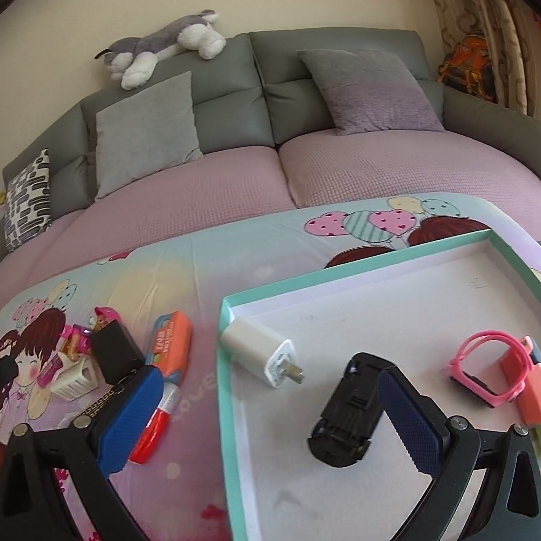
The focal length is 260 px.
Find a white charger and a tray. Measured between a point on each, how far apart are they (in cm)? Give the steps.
White charger: pixel (262, 350), depth ≈ 15.9 cm
Tray: pixel (406, 307), depth ≈ 19.9 cm
Offset across the image ≈ 12.5 cm
Depth offset = 19.9 − 15.9 = 4.0 cm
Straight-line distance = √(offset across the image² + depth offset²) = √(12.5² + 4.0²) = 13.1 cm
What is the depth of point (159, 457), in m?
0.159
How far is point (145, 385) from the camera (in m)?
0.090
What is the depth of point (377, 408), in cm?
13.1
